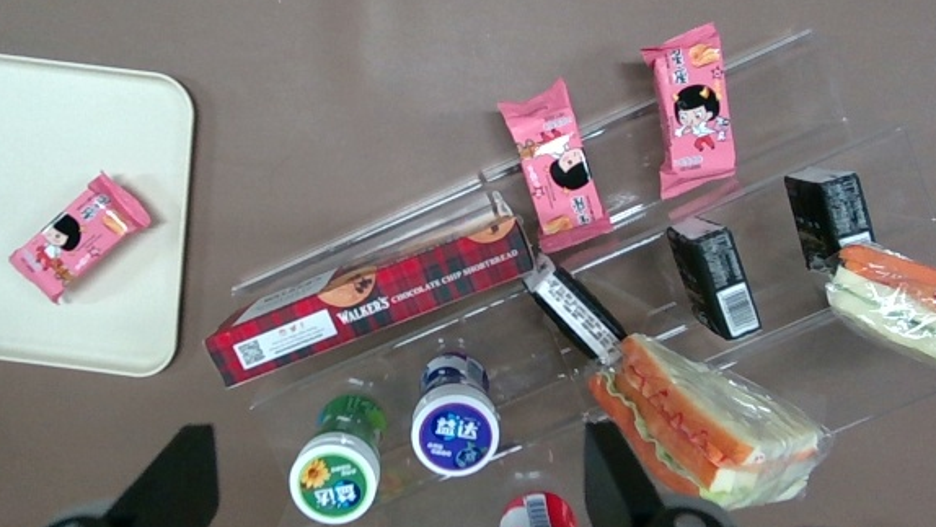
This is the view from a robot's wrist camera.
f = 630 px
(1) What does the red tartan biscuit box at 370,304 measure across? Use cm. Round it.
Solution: ~5 cm
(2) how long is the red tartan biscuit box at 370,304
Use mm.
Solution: ~237 mm
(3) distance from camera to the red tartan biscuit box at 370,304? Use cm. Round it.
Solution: ~44 cm
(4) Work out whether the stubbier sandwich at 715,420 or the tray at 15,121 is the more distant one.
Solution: the tray
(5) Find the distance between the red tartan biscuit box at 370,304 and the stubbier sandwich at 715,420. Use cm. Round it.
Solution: ~23 cm
